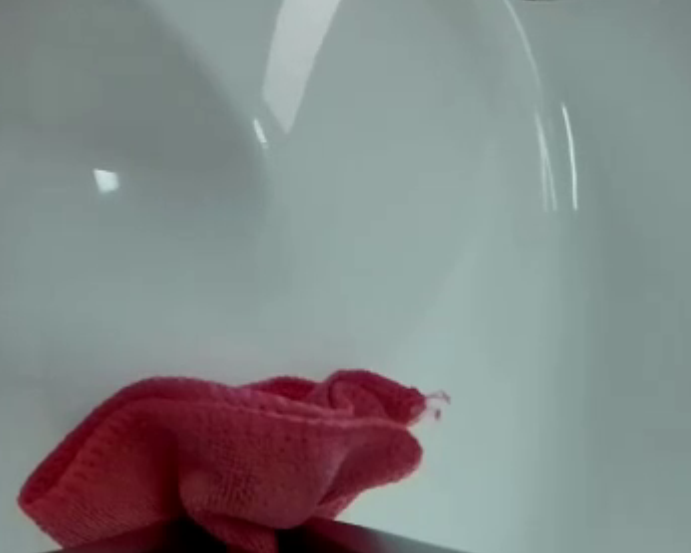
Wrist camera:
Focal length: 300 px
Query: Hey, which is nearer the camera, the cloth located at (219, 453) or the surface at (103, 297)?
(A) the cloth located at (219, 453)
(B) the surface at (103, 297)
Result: A
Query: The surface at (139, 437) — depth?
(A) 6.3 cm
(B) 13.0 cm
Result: A
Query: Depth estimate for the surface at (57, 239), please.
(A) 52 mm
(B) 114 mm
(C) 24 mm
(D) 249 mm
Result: B
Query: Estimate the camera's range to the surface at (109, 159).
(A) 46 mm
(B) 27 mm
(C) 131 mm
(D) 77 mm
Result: C
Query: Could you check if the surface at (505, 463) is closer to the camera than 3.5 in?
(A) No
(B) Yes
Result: A
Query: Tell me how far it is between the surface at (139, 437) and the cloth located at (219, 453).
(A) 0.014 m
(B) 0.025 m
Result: B
